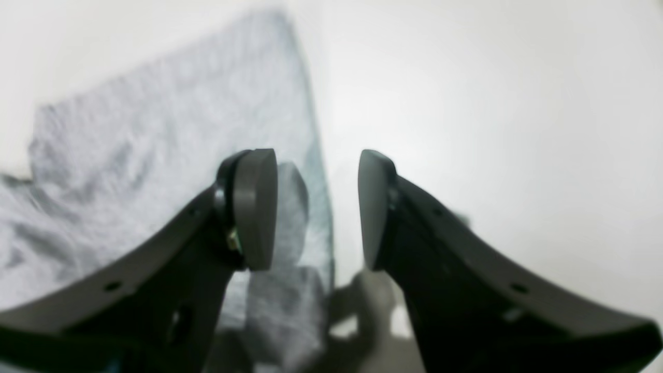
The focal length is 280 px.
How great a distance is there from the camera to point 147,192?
0.17 m

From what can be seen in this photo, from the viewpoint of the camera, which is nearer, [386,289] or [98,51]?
[386,289]

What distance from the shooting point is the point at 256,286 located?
5.80 inches

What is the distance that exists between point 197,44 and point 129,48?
5.3cm

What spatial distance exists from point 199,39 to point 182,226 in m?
0.14

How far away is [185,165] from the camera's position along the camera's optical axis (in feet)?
0.56

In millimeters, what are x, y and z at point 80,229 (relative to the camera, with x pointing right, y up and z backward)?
(-161, -27, -180)

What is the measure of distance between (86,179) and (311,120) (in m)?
0.15

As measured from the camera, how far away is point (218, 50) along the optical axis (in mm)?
168

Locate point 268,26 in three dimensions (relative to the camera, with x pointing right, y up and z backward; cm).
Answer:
(-3.6, 9.2, -16.2)

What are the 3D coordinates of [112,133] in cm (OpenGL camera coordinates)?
(-14.0, 3.4, -18.0)

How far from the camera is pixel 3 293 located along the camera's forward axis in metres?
0.18

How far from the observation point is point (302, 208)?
150 mm

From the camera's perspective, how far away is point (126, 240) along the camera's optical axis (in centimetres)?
17.6

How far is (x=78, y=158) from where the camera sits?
0.18m

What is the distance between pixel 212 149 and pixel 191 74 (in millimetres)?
49

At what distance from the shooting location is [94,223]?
0.586 ft

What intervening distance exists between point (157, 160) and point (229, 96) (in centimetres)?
6.1

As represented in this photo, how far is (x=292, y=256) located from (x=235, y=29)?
0.443ft
